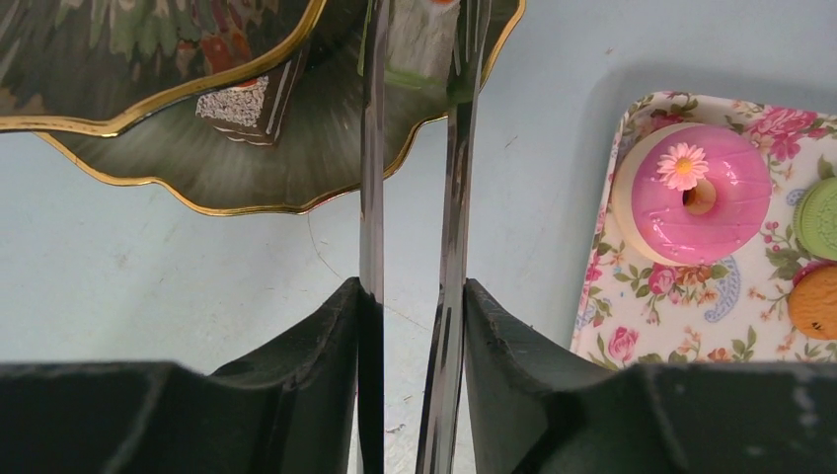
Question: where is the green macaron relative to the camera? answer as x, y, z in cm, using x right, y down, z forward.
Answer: (20.5, -1.2, 21.9)

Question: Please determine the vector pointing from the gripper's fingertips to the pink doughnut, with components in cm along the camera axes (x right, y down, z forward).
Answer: (12.5, -2.2, 4.5)

